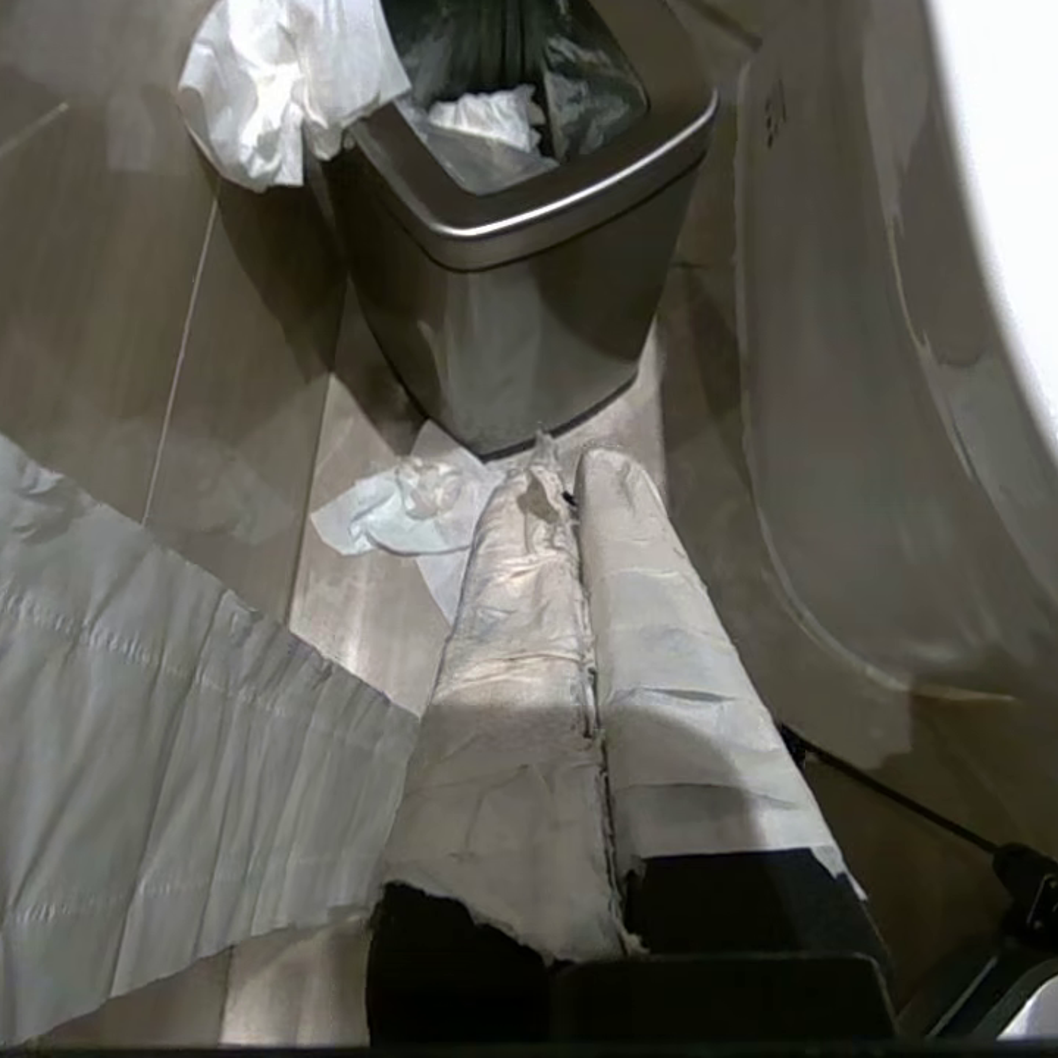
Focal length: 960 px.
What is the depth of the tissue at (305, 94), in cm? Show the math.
Actual span ≈ 10.4 cm
Edges: (177, 94), (401, 94)
Span in pixels = 401 − 177 = 224 px
Distance from the camera = focal length × actual span / span in pixels = 960 × 10.4 / 224 = 44.6 cm
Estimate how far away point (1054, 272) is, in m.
0.29
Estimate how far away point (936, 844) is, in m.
0.64
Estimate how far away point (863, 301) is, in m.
0.52
